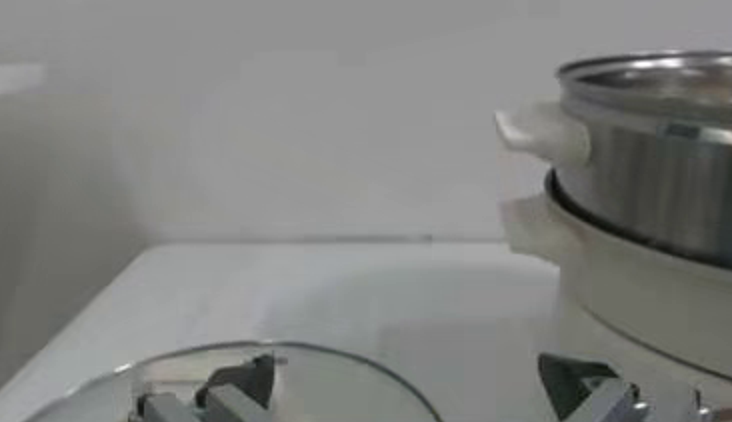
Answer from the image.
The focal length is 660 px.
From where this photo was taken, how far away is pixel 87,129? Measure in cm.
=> approximately 73.7 cm
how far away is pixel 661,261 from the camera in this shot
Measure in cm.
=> approximately 30.7 cm
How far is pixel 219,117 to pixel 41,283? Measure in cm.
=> approximately 31.6 cm
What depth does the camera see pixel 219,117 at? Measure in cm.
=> approximately 72.2 cm
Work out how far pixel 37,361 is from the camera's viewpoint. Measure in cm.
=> approximately 52.8 cm
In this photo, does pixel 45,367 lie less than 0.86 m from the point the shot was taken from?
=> yes
